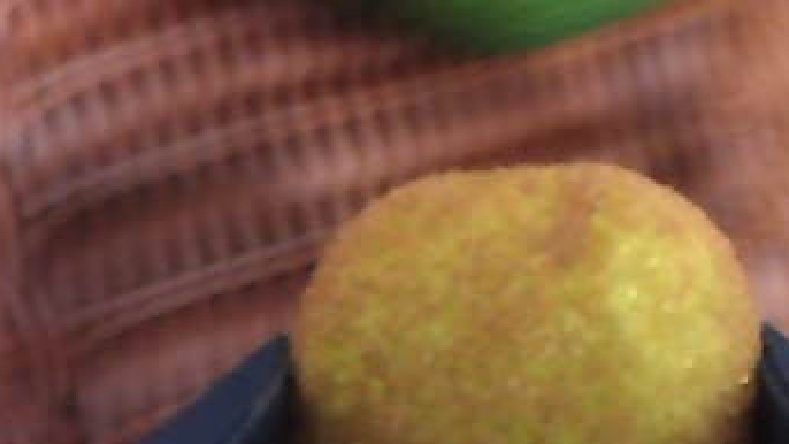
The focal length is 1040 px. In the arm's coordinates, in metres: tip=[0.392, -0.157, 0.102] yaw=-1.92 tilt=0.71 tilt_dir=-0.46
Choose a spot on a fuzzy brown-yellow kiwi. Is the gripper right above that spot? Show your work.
Fuzzy brown-yellow kiwi: pixel (525, 341)
Going straight down, the gripper lands at: (534, 362)
Gap right in the picture ≈ -0.004 m
Gap up in the picture ≈ -0.001 m
Picture right, in the arm's axes = (cos(yaw), sin(yaw)) = (cos(-1.92), sin(-1.92)) = (-0.342, -0.940)
Picture up, in the arm's axes = (-sin(yaw), cos(yaw)) = (0.940, -0.342)
Move = gap right × picture right + gap up × picture up = -0.004 × (-0.342, -0.940) + (-0.001) × (0.940, -0.342) = (0.000, 0.004) m
Target = tip + move = (0.392, -0.157) + (0.000, 0.004) = (0.392, -0.153) m
Length of the move = √(0.000² + 0.004²) = 0.004 m
Lined up (within 0.02 m)? 0.004 < 0.02, so yes
